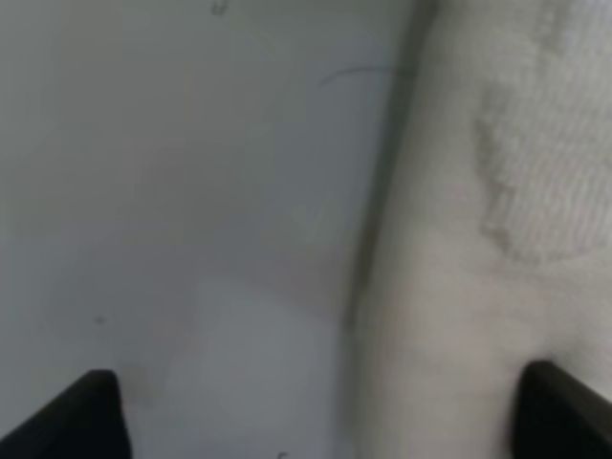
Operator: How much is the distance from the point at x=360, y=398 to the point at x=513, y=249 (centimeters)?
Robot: 4.4 centimeters
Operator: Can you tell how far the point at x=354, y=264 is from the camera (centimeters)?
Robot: I'd estimate 11.3 centimeters.
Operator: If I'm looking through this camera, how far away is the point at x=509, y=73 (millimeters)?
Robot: 94 millimeters or so.
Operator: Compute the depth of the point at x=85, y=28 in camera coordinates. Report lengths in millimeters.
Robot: Close to 105 millimeters.
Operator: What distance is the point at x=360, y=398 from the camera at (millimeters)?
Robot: Roughly 119 millimeters from the viewpoint.
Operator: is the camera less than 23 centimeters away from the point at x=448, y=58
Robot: Yes.
